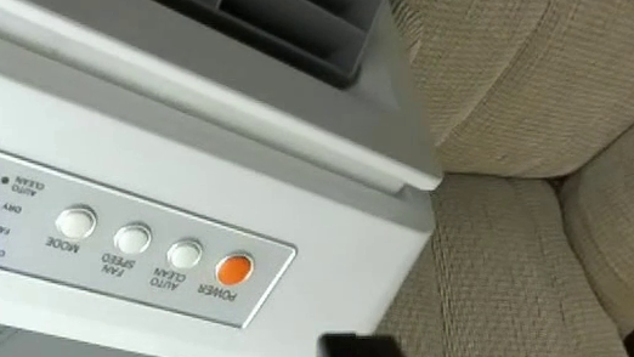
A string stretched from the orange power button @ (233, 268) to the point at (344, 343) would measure 21.7 cm.
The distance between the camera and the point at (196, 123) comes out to 34.3 cm.
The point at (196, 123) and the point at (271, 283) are 8.7 cm apart.
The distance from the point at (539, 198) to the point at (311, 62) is 72.7 cm.
